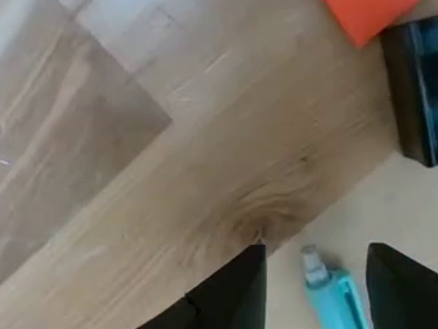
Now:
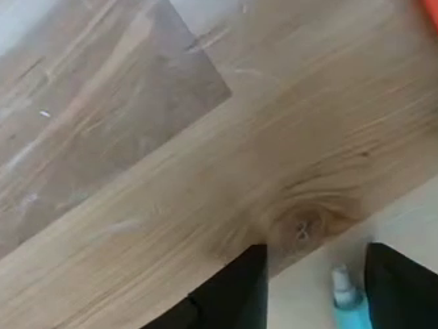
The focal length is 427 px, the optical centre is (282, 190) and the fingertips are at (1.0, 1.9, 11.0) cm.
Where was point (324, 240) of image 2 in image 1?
[281, 241]
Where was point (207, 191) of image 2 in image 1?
[164, 213]
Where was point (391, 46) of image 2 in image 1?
[312, 56]
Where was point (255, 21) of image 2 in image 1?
[183, 52]
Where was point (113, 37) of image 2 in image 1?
[54, 85]
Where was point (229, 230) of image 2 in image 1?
[190, 245]
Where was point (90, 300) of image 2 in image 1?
[74, 325]
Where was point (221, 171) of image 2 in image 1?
[174, 193]
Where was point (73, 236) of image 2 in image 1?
[48, 269]
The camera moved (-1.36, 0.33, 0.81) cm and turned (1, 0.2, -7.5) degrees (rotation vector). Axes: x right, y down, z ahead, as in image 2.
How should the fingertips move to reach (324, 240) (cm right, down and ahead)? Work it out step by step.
In image 1: (281, 241)
Lens distortion: small
Without the rotation = (281, 241) rotated by (-1, -0.2, 7.5) degrees = (272, 248)
Disparity in x = 272 - 324 = -52 px
Pixels from centre = 272 - 282 = -10 px
Depth = (focal length · move right - pixels from centre · move ahead) / disparity = (427 · (-1.36) - (-10) · 0.81) / (-52) = (-580.72 - (-8.1)) / (-52) = -572.62 / (-52) = 11.0 cm
Right of the camera = (x - centre x) · depth / focal length = (324 - 282) · 11.0 / 427 = 1.1 cm
Down from the camera = (y - centre y) · depth / focal length = (240 - 190) · 11.0 / 427 = 1.3 cm
From the fingertips = (right, down, depth) - fingertips = (1.1, 1.3, 11.0) - (1.0, 1.9, 11.0) = (0.1, -0.6, 0.0) cm
Would closing now pinch that exact spot? yes
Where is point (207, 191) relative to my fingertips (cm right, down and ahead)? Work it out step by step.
In image 1: (164, 213)
Lens distortion: small
Without the rotation = (164, 213) rotated by (-1, -0.2, 7.5) degrees = (160, 205)
Disparity in x = 160 - 207 = -47 px
Pixels from centre = 160 - 282 = -122 px
Depth = (focal length · move right - pixels from centre · move ahead) / disparity = (427 · (-1.36) - (-122) · 0.81) / (-47) = (-580.72 - (-98.82)) / (-47) = -481.9 / (-47) = 10.3 cm
Right of the camera = (x - centre x) · depth / focal length = (207 - 282) · 10.3 / 427 = -1.8 cm
Down from the camera = (y - centre y) · depth / focal length = (191 - 190) · 10.3 / 427 = 0.0 cm
From the fingertips = (right, down, depth) - fingertips = (-1.8, 0.0, 10.3) - (1.0, 1.9, 11.0) = (-2.8, -1.9, -0.7) cm
Would closing now pinch that exact spot? no
